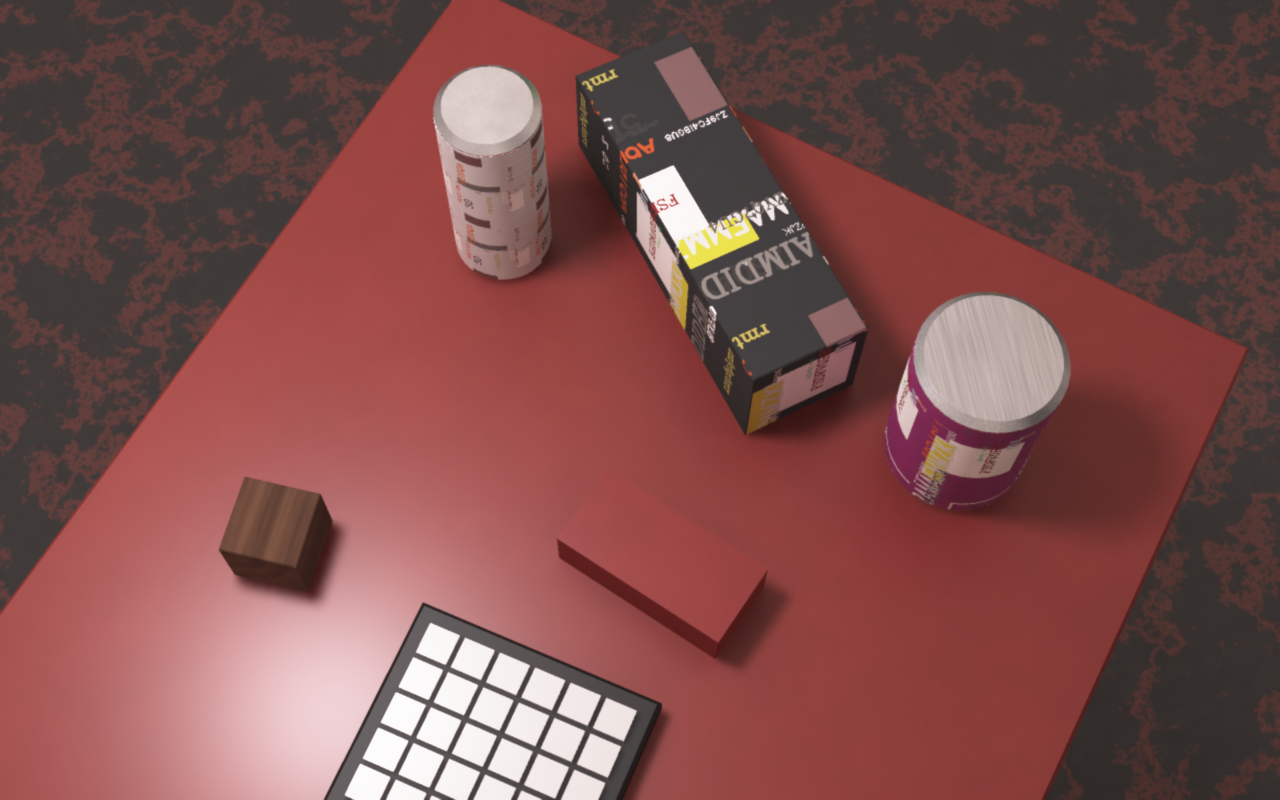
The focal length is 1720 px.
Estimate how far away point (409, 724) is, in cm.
83.0
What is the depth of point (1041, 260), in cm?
95.8
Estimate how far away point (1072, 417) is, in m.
0.918
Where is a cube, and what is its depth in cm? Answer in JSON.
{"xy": [276, 534], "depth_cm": 84.6}
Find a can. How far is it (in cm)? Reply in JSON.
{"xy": [495, 170], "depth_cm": 84.3}
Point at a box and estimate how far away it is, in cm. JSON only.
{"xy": [718, 233], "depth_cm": 88.4}
